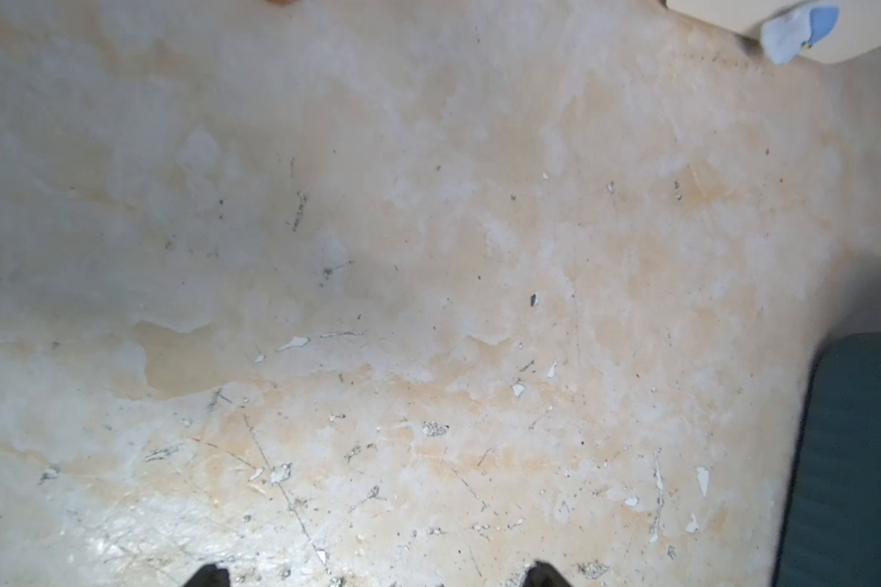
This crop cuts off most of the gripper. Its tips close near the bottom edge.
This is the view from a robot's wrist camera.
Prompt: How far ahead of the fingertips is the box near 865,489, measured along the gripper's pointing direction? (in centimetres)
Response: 13.3

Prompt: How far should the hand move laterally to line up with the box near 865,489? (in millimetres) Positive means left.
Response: -301

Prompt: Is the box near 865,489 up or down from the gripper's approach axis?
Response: down

